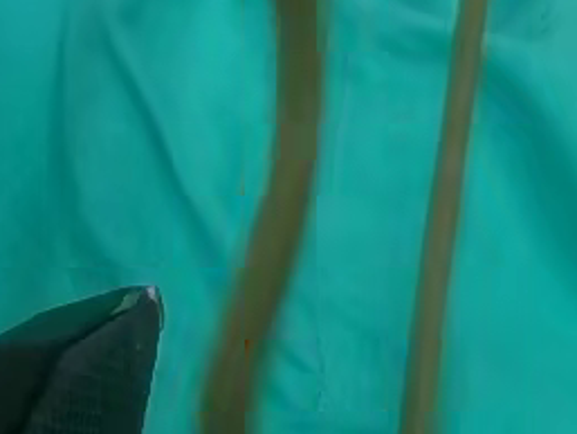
For this image, determine the depth of point [349, 340]. In cm, please.
It's 17.8 centimetres away.
Determine whether point [342, 138] is located at a distance greater than 40 centimetres from the camera. Reply YES or NO.
NO
Judging from the image, how far is point [63, 86] from point [349, 340] (cm)?
Just about 8.0 centimetres.
What's the distance to point [32, 417] from the camera position (cm)?
The depth is 7.3 centimetres.
I'd like the distance from the camera to point [495, 95]. In cm, please.
The camera is 19.7 centimetres from point [495, 95].
depth from camera for point [483, 196]
In cm, please.
Its depth is about 19.3 centimetres.
i need the depth for point [436, 97]
In cm, please.
It's roughly 19.9 centimetres from the lens.
